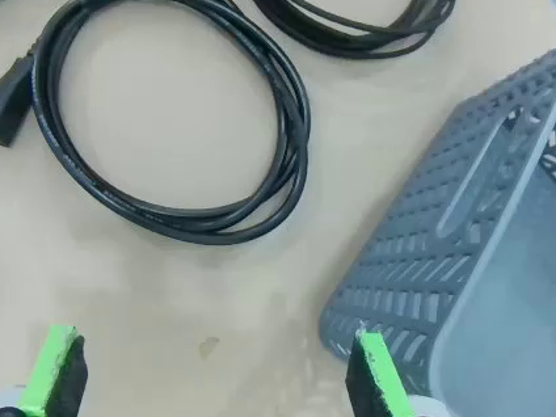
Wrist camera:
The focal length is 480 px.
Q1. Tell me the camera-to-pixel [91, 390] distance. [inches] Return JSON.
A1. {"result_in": 8.8}

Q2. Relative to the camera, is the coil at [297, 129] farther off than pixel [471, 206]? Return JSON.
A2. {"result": true}

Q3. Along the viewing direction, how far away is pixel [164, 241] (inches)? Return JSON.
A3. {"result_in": 9.6}

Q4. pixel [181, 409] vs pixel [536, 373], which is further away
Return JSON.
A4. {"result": "pixel [536, 373]"}

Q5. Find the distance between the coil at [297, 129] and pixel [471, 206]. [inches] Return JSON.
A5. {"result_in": 4.3}

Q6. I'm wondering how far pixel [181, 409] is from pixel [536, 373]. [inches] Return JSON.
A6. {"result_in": 9.9}

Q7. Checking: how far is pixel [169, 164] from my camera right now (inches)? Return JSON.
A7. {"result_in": 9.8}

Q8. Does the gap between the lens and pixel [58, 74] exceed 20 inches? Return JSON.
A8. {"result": false}

